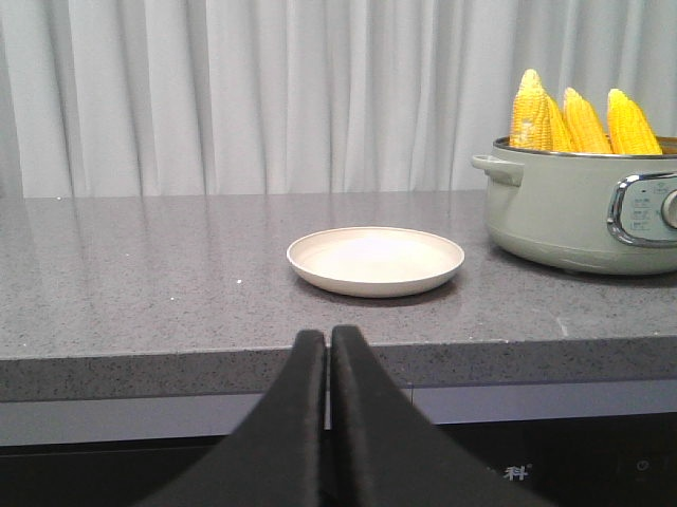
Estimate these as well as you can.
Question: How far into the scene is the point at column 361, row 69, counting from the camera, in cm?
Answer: 97.5 cm

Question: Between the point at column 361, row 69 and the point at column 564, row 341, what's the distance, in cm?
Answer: 67.4 cm

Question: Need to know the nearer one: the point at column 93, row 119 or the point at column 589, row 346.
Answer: the point at column 589, row 346

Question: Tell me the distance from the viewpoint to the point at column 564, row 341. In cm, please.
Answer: 44.5 cm

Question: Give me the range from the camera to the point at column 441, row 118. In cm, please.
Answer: 102.9 cm

